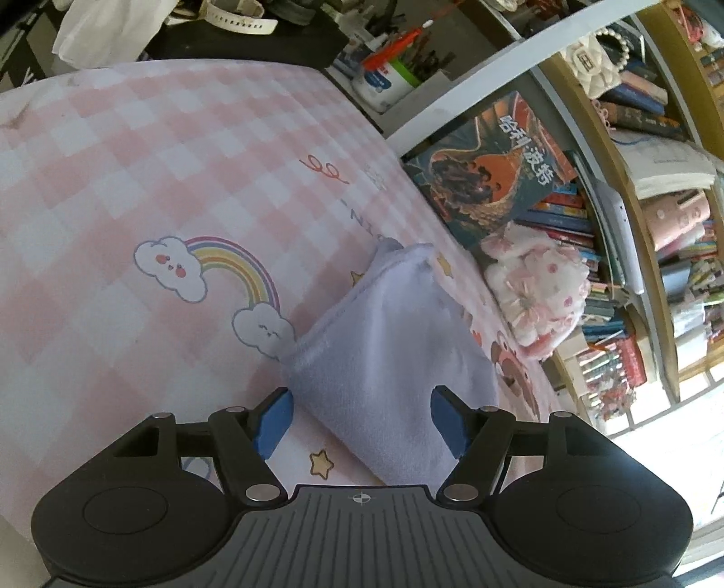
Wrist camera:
From the spot at pixel (458, 488) to the pink checked table cover seen at (113, 190) it is 19 cm.
Going straight from the spot at pixel (185, 407) to the spot at pixel (414, 198) covers 42 cm.
As far as I can tell, the pink checked table cover seen at (113, 190) is 13 cm from the camera.
